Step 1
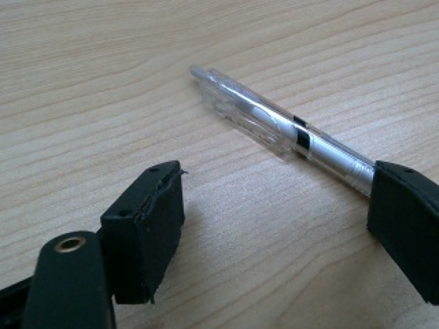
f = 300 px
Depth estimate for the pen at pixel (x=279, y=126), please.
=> About 4.5 inches.
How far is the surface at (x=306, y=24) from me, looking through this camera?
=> About 6.2 inches.
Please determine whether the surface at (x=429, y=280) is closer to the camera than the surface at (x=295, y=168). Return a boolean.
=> True
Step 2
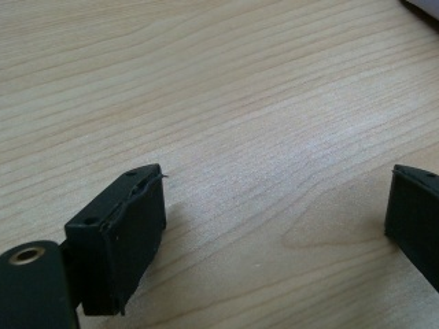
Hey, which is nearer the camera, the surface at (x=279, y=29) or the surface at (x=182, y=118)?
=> The surface at (x=182, y=118).
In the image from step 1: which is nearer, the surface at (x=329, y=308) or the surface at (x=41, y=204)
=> The surface at (x=329, y=308).
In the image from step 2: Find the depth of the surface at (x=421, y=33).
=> About 5.7 inches.
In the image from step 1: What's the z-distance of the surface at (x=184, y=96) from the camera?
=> About 5.4 inches.
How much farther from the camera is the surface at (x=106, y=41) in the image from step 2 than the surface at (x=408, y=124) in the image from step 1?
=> 1.4 inches.
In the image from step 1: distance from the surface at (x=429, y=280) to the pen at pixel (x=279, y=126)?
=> About 2.8 inches.
